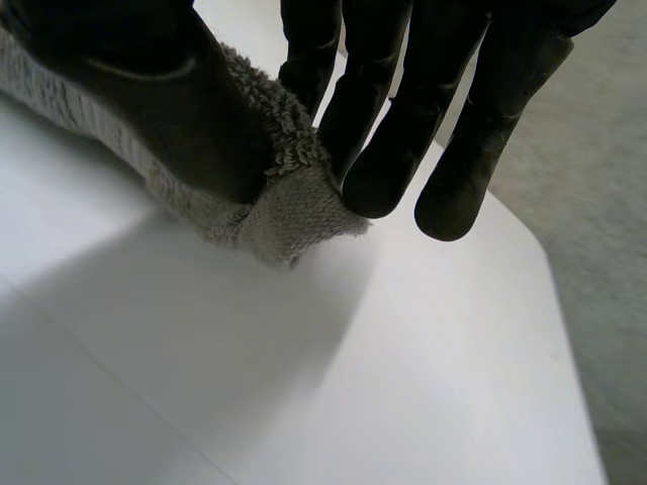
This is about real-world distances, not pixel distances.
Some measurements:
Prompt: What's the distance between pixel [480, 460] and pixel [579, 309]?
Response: 51.6 cm

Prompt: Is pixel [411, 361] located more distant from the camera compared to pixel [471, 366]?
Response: No

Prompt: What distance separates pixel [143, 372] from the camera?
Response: 12.8 cm

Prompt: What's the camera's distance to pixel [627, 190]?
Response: 52.1 cm

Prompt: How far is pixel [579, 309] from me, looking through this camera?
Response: 60.8 cm

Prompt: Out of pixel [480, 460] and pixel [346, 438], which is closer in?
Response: Pixel [346, 438]

